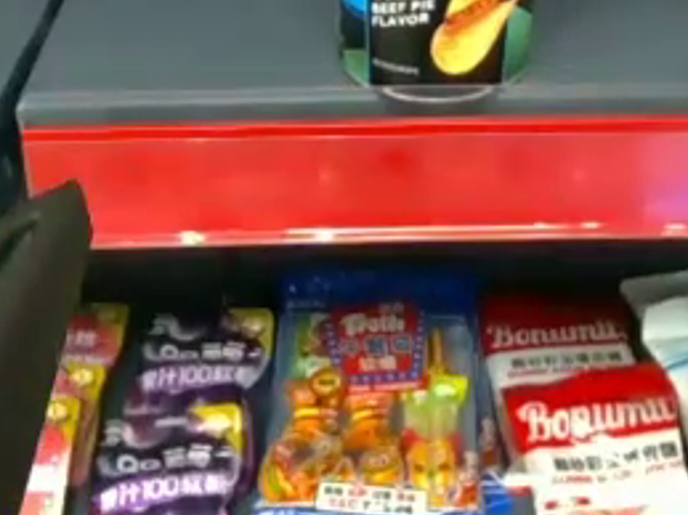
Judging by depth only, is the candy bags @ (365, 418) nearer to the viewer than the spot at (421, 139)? No
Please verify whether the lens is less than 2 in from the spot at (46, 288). No
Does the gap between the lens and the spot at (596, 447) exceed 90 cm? No
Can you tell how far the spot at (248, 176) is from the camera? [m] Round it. 0.28
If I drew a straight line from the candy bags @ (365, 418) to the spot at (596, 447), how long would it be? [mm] 167
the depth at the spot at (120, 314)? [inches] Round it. 29
